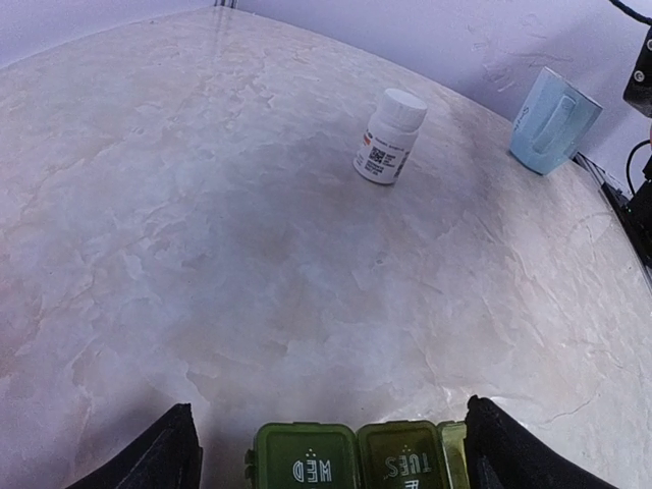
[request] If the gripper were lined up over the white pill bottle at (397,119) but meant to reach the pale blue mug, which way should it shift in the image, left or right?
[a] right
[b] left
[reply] a
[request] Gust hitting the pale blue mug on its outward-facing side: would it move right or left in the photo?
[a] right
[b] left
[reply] b
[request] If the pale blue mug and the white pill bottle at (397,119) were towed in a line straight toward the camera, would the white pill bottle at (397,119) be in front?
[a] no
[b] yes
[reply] b
